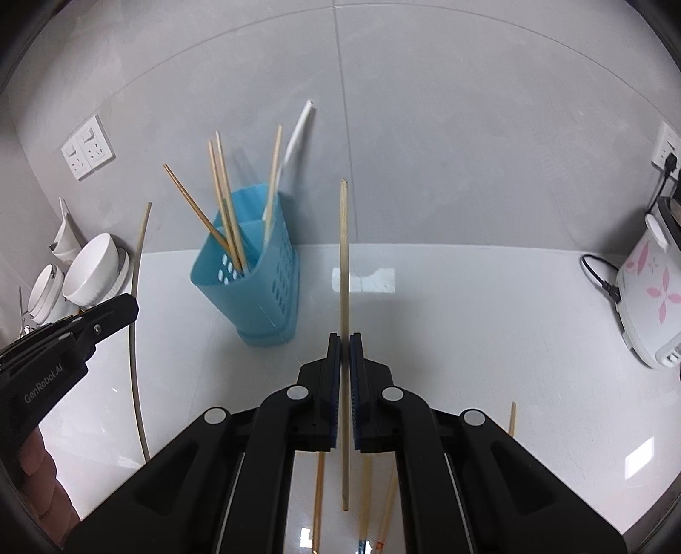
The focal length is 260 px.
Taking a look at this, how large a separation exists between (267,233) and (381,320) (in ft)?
0.567

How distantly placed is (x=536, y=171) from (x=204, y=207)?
0.487 m

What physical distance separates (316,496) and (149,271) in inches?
19.39

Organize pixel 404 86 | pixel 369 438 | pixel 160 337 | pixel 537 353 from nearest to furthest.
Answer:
pixel 369 438 < pixel 404 86 < pixel 537 353 < pixel 160 337

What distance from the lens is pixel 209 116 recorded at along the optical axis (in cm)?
24.2

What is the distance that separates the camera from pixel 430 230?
371mm

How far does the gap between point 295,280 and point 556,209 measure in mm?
415

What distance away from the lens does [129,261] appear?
44.9cm

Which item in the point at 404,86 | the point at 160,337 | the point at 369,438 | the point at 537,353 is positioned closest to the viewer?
the point at 369,438

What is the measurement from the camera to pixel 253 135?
0.878 ft

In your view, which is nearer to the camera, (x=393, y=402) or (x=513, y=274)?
(x=393, y=402)

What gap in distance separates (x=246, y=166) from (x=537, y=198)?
16.05 inches

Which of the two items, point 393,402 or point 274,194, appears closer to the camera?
point 393,402

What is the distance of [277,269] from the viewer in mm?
281

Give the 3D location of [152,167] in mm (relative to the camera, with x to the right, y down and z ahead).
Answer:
(-298, -169, 293)

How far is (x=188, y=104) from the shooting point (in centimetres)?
22.4

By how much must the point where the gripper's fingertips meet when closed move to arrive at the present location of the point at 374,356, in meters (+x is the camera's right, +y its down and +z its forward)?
(0.031, 0.055, 0.167)

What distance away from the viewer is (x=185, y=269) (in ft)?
1.353

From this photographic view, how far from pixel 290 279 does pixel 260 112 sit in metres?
0.217

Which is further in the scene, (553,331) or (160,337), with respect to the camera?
(160,337)

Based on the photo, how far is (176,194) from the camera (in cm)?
33.7

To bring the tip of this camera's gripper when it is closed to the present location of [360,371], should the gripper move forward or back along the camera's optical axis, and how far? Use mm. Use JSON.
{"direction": "back", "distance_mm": 37}

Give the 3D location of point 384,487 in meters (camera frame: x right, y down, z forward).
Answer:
(0.038, 0.212, 0.202)

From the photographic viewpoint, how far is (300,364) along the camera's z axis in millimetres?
298

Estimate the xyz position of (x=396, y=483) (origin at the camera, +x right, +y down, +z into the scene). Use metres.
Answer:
(0.051, 0.210, 0.204)

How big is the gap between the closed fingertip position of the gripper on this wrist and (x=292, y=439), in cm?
6.7

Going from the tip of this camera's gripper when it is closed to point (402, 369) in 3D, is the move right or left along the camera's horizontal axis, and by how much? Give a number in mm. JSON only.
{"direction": "right", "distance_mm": 62}
